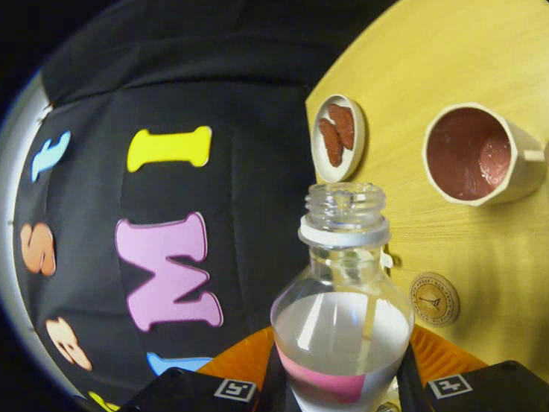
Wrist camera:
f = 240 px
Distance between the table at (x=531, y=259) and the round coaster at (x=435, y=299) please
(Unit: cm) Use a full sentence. The round coaster at (x=435, y=299) lies at a distance from the table at (x=531, y=259) of about 17.0 cm.
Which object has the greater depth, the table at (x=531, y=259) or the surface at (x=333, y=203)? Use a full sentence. For the table at (x=531, y=259) versus the surface at (x=333, y=203), the deeper object is the table at (x=531, y=259).
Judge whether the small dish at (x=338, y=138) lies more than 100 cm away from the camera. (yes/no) No
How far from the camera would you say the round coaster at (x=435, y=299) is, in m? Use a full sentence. The z-distance from the camera to the round coaster at (x=435, y=299) is 0.274 m.
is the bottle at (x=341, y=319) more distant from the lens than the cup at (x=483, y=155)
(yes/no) No
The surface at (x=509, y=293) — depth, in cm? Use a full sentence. The distance between the lens and the surface at (x=509, y=293) is 16.1 cm.
